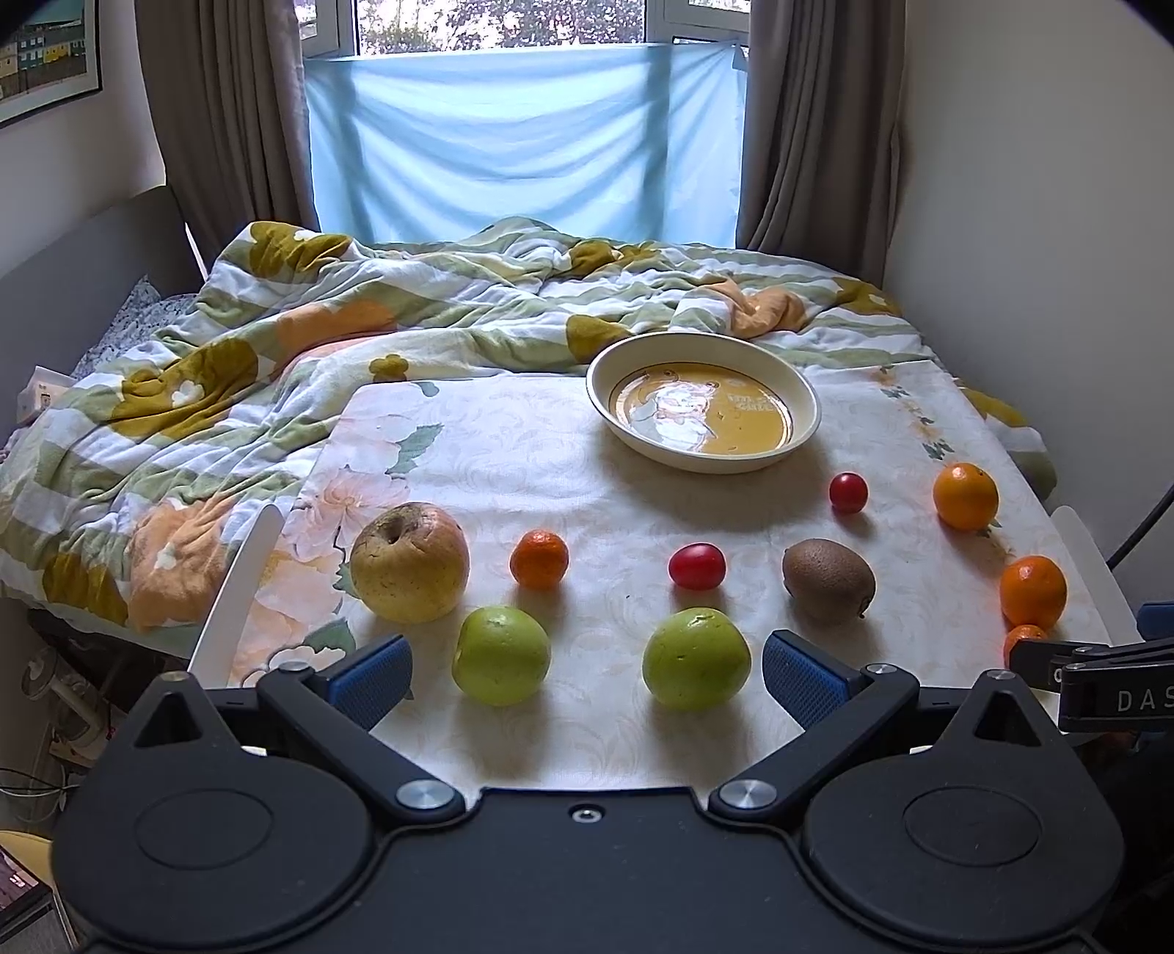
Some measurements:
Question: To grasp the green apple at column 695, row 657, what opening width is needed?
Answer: Approx. 5.4 centimeters.

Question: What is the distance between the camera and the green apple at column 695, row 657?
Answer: Approx. 25.1 centimeters.

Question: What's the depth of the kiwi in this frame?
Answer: Approx. 29.2 centimeters.

